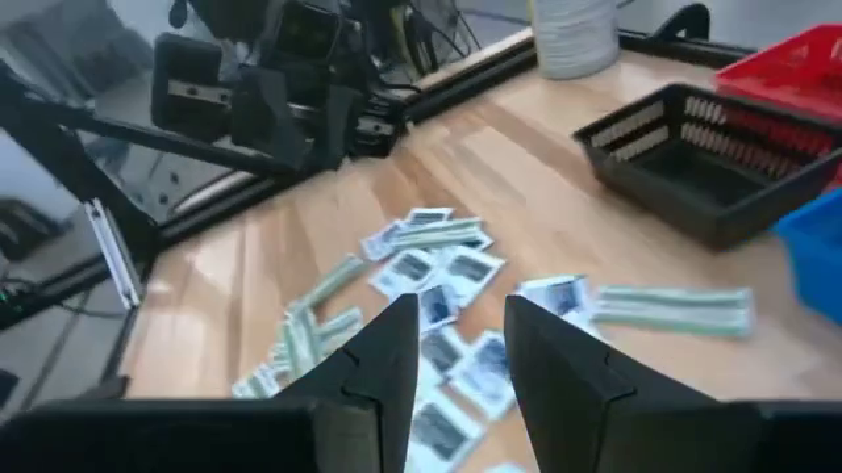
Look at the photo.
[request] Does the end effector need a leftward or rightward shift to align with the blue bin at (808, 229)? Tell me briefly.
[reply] Right, judging by the image.
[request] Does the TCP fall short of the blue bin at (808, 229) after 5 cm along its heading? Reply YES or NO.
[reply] YES
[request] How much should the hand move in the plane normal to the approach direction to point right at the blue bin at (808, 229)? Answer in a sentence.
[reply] You'd move 20.3 cm right and 2.3 cm down.
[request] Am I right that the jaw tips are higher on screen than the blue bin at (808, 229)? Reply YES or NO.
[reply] NO.
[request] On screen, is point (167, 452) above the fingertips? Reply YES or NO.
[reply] NO.
